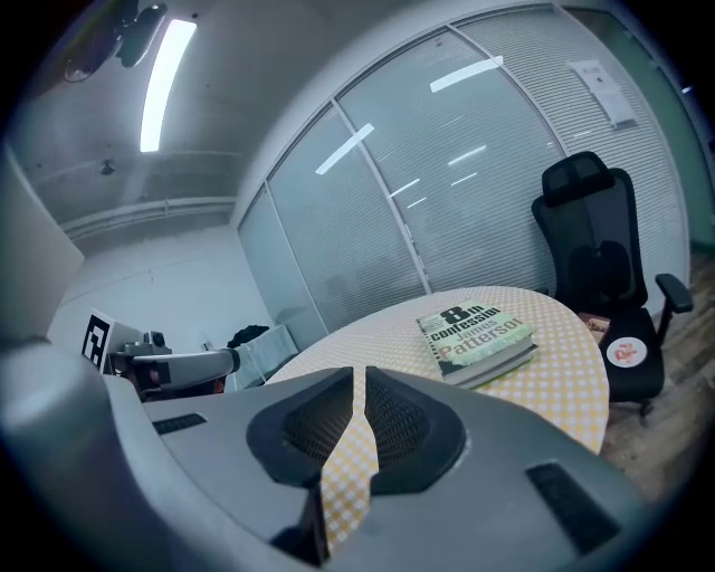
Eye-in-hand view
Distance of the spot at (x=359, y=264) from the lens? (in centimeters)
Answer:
About 126.7 centimeters.
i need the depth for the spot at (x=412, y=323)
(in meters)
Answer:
About 0.603 meters.
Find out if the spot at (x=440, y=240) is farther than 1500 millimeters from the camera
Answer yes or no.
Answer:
No.
